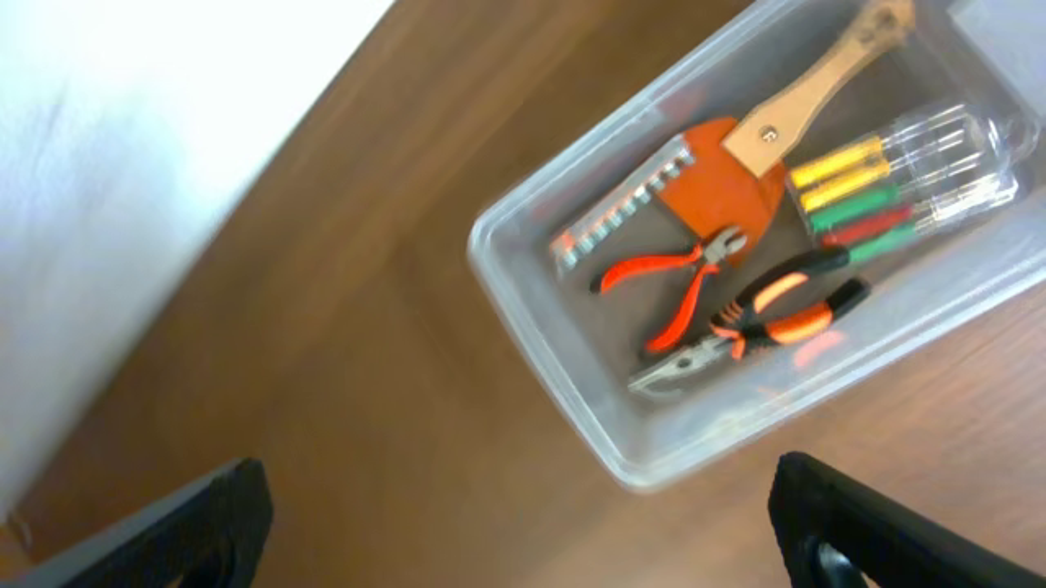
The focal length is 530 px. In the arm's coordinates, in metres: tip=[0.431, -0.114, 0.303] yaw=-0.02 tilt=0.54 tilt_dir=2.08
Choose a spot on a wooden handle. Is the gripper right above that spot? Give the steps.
Wooden handle: pixel (768, 133)
Where the gripper would land: (643, 342)
Gap right in the image ≈ 0.081 m
Gap up in the image ≈ 0.143 m
Image right, in the arm's axes = (cos(yaw), sin(yaw)) = (cos(-0.02), sin(-0.02)) = (1.000, -0.020)
Image up, in the arm's axes = (-sin(yaw), cos(yaw)) = (0.020, 1.000)
Move = gap right × image right + gap up × image up = 0.081 × (1.000, -0.020) + 0.143 × (0.020, 1.000) = (0.084, 0.141) m
New position = tip + move = (0.431, -0.114) + (0.084, 0.141) = (0.515, 0.027) m
Distance to move = √(0.084² + 0.141²) = 0.164 m
Lined up (within 0.02 m)? 0.164 ≥ 0.02, so no
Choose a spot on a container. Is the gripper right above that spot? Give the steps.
Container: pixel (579, 332)
Where the gripper would land: (643, 342)
Gap right in the image ≈ -0.048 m
Gap up in the image ≈ 0.007 m
Image right, in the arm's axes = (cos(yaw), sin(yaw)) = (cos(-0.02), sin(-0.02)) = (1.000, -0.020)
Image up, in the arm's axes = (-sin(yaw), cos(yaw)) = (0.020, 1.000)
Move = gap right × image right + gap up × image up = -0.048 × (1.000, -0.020) + 0.007 × (0.020, 1.000) = (-0.048, 0.008) m
New position = tip + move = (0.431, -0.114) + (-0.048, 0.008) = (0.383, -0.106) m
Distance to move = √((-0.048)² + 0.008²) = 0.049 m
Lined up (within 0.02 m)? 0.049 ≥ 0.02, so no
